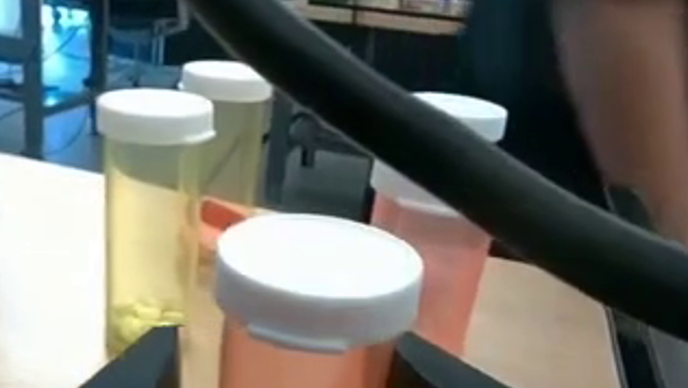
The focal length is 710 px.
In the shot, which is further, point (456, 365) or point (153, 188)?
point (153, 188)

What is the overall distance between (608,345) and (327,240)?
0.141 meters

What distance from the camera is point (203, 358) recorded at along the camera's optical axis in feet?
0.570

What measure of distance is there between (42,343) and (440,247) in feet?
0.340

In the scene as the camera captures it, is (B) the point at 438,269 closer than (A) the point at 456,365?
No

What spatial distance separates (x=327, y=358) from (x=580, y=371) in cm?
12.7

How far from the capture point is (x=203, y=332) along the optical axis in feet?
0.605

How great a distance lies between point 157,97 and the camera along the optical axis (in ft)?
0.528

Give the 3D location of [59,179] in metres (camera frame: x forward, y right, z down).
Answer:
(0.276, -0.117, -0.006)

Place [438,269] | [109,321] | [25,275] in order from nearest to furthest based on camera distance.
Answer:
1. [438,269]
2. [109,321]
3. [25,275]

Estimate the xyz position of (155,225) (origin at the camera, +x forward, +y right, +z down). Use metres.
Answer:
(0.156, -0.043, 0.007)

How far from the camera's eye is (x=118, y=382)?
0.258ft

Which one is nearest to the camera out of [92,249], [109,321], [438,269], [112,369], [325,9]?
[112,369]

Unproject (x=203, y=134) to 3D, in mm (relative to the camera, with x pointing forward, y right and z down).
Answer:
(155, -32, -13)

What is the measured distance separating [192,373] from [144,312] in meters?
0.019

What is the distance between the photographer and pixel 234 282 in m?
0.090

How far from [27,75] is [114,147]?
128.39 inches

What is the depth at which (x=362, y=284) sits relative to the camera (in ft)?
0.294

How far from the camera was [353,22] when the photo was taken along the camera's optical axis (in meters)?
2.755

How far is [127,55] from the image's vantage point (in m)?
4.591

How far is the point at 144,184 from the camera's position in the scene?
0.496ft

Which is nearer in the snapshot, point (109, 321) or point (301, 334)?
point (301, 334)
